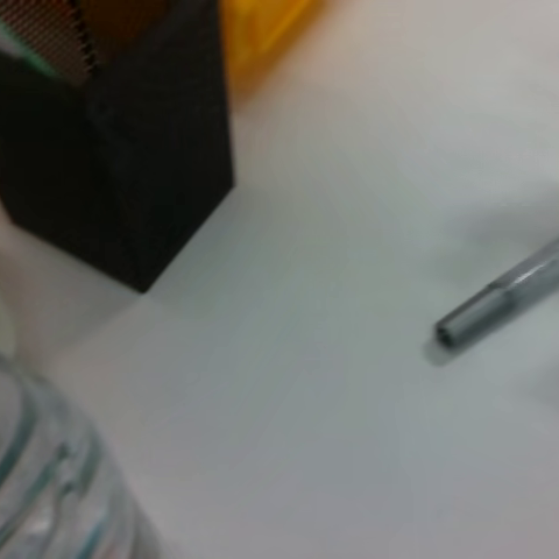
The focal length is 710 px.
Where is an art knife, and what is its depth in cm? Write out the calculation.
Location: (543, 274)
Endpoints: (530, 256), (553, 289)
Size in pixels = sqrt((553 - 530)**2 + (289 - 256)**2) = 40 px
True size ~ 1.7 cm
Depth = focal length * true size / size in pixels = 710 * 1.7 / 40 = 30.2 cm
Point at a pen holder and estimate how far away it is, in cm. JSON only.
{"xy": [107, 153], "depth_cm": 22.1}
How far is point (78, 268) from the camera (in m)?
0.294
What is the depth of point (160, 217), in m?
0.270
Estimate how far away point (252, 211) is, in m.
0.313
